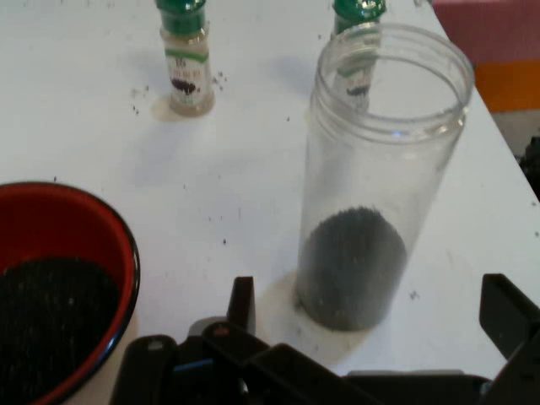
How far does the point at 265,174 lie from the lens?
1.331ft

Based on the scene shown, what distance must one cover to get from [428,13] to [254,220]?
12.88 inches

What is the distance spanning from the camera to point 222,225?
1.232 ft

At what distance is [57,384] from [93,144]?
21.0cm

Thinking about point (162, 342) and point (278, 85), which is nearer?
point (162, 342)

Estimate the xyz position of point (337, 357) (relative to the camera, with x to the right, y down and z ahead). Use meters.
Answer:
(0.041, 0.094, 0.313)

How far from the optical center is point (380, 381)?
11.0 cm

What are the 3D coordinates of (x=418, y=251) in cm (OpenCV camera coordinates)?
(10.4, 3.4, 35.9)

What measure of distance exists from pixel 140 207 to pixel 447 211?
23.0 cm

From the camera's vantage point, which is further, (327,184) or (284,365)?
(327,184)

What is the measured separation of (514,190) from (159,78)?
322 mm

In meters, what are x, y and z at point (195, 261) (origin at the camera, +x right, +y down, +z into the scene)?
(-0.052, 0.041, 0.357)

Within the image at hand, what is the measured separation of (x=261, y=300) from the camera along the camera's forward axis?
1.106 feet

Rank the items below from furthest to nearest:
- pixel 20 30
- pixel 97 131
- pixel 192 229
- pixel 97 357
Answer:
pixel 20 30 > pixel 97 131 > pixel 192 229 > pixel 97 357

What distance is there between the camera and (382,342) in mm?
318

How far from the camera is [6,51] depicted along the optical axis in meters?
0.51

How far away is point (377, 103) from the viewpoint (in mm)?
229

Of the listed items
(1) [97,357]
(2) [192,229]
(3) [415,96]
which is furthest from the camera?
(2) [192,229]

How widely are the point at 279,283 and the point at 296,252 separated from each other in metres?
0.03

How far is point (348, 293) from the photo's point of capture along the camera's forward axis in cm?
28.3

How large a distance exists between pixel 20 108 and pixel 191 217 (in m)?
0.20

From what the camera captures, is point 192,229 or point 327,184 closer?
point 327,184

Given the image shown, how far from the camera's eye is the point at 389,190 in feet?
0.70
